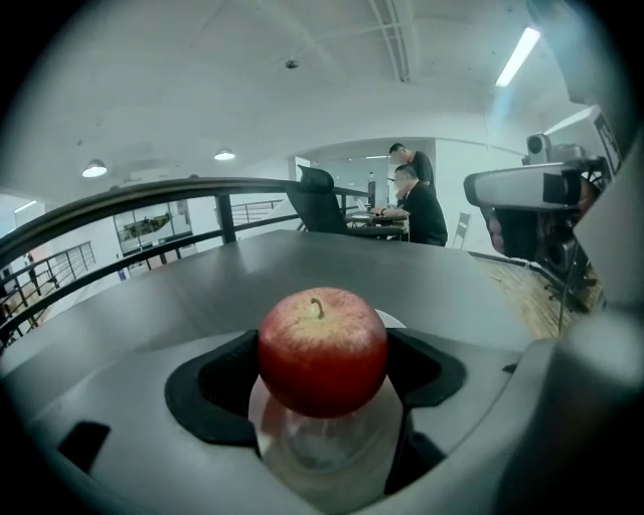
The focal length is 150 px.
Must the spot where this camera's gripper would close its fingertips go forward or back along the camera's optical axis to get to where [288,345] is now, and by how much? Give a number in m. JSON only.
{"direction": "back", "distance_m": 0.042}

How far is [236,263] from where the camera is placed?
359 mm

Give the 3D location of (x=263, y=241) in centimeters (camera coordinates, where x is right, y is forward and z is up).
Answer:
(-22.4, 54.7, 5.5)

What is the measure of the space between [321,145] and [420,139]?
2.071 meters

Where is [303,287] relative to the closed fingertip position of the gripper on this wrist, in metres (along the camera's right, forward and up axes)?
(-0.041, 0.145, 0.001)

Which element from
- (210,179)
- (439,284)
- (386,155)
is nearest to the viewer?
(439,284)

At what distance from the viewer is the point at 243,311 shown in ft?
0.640

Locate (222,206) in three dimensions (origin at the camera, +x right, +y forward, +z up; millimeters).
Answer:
(-444, 587, 221)

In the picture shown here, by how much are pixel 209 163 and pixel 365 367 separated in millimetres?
6862

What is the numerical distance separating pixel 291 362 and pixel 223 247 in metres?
0.546

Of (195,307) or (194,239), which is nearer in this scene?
(195,307)

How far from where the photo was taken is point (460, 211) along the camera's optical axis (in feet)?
7.404

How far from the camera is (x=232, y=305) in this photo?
0.206 m

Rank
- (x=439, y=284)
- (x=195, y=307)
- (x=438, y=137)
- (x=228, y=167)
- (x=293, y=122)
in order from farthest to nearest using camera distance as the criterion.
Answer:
(x=228, y=167), (x=293, y=122), (x=438, y=137), (x=439, y=284), (x=195, y=307)

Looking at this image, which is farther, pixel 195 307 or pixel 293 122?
pixel 293 122

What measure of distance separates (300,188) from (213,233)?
54.6 cm

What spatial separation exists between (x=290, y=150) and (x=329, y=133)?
1.119m

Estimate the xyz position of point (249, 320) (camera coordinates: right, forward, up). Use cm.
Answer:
(-9.7, 17.9, -8.4)

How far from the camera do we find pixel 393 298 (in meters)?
0.216

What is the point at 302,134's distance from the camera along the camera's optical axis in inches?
119.15

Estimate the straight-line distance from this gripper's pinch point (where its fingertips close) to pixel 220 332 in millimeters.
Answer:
147

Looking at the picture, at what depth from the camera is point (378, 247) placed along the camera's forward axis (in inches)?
17.33

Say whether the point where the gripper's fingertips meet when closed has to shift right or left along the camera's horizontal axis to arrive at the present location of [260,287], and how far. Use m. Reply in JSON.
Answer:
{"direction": "left", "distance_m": 0.119}

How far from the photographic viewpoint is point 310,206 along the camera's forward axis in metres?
0.900

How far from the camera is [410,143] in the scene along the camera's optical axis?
8.062 feet

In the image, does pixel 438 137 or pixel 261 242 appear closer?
pixel 261 242

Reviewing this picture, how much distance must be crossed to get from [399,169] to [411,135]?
1.992 m
